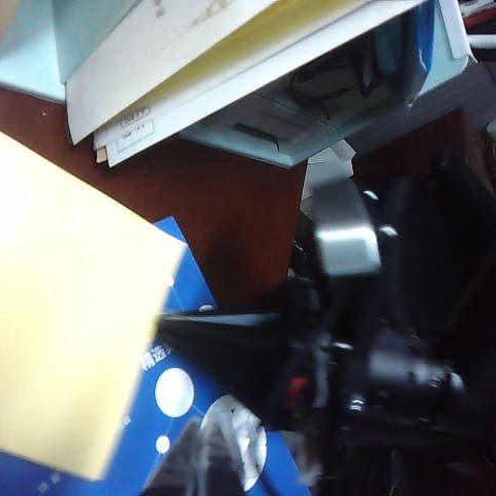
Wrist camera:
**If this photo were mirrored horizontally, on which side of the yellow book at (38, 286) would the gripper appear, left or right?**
left

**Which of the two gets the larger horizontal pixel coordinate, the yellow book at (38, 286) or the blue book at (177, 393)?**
the blue book

